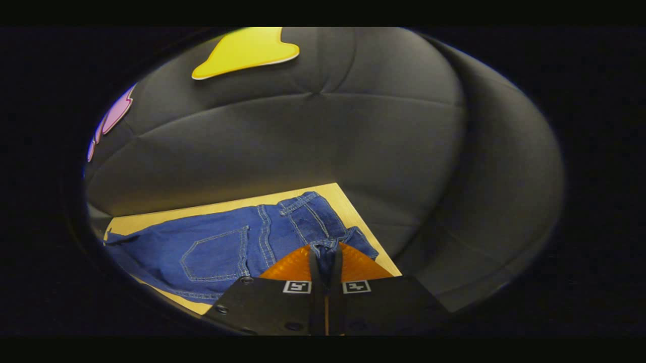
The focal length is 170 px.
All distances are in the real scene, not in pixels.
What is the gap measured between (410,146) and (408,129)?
0.041 metres

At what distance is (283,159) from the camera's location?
280mm

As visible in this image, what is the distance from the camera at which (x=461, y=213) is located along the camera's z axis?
0.267 metres

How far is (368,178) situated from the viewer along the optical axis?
1.114 ft

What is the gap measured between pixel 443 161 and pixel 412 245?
295 millimetres

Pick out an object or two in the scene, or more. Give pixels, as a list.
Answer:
- waistband (328, 242)

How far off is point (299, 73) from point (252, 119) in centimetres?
11.2

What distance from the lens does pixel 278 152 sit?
0.883 feet

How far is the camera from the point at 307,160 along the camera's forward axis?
293 millimetres

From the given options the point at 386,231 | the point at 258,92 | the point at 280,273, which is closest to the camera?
the point at 280,273

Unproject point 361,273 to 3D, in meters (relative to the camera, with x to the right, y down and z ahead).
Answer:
(0.023, 0.063, 0.086)

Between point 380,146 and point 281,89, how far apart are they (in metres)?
0.216

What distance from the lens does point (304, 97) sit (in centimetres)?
21.9

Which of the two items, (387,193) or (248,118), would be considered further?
(387,193)

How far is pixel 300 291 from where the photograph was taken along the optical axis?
65 mm

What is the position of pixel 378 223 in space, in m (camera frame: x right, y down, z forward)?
(0.149, 0.116, 0.409)

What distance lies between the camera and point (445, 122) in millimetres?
251

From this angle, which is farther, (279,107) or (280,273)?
(279,107)
